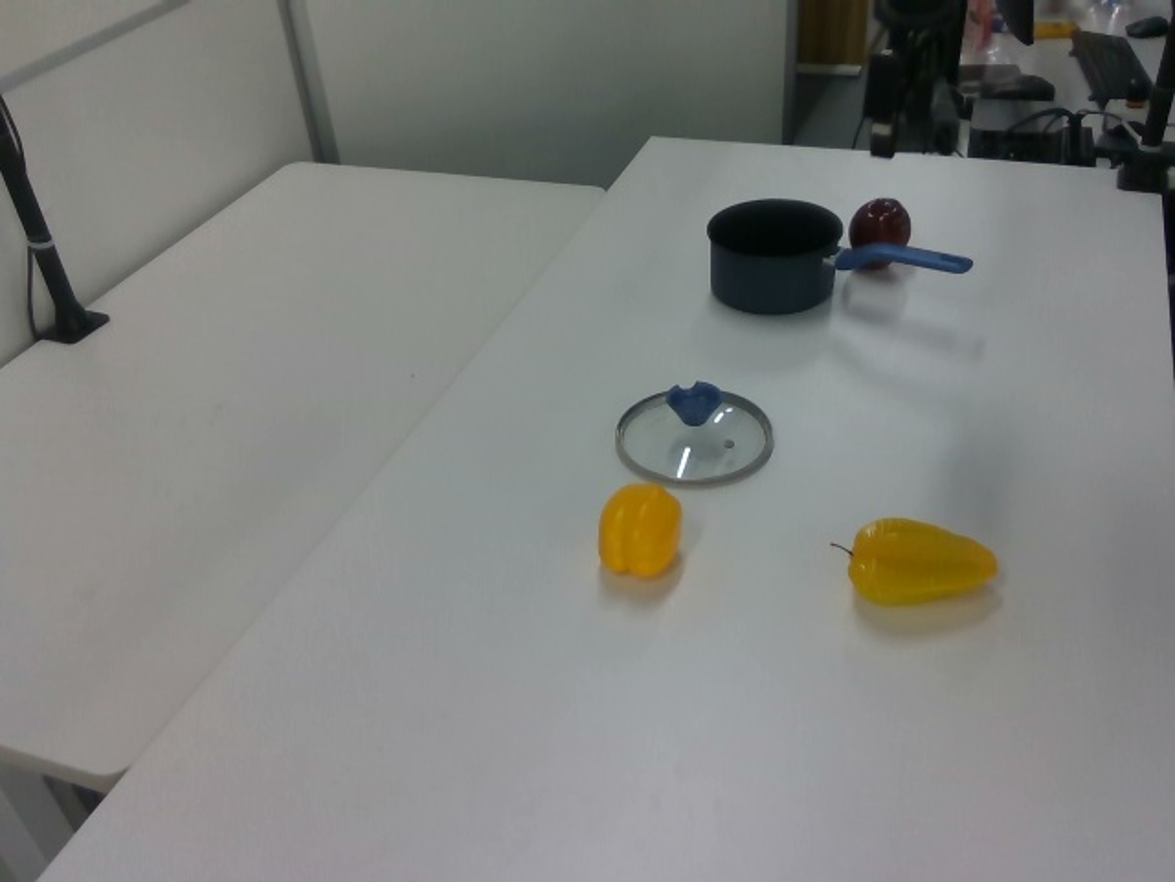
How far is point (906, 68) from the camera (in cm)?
99.2
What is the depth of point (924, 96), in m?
1.075
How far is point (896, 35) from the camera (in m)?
0.975
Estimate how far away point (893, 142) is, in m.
1.020
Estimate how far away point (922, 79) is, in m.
1.068
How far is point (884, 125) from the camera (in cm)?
100.8
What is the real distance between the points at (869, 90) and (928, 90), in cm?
12.2
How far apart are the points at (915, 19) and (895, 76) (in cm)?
5.1
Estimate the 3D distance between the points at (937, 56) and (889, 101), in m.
0.100
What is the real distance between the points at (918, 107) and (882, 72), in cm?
13.4
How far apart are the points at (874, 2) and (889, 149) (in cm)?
12.8
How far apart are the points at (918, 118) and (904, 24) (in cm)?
14.0
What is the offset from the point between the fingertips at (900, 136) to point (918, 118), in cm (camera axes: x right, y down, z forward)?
2.5, -2.5, 2.5
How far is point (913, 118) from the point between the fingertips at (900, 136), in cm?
4.3
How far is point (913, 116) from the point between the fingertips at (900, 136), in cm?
4.3
